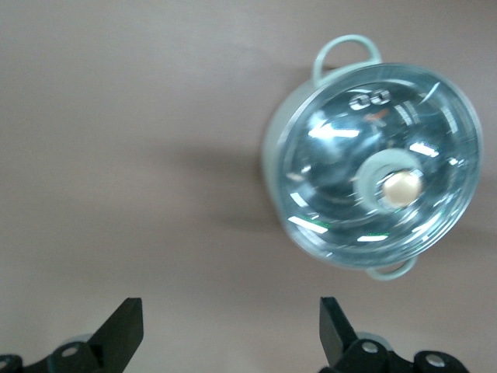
the round knob, width
(in meters) -> 0.036 m
How far into the scene is the round knob, counting from the camera (meters)? -> 0.288 m
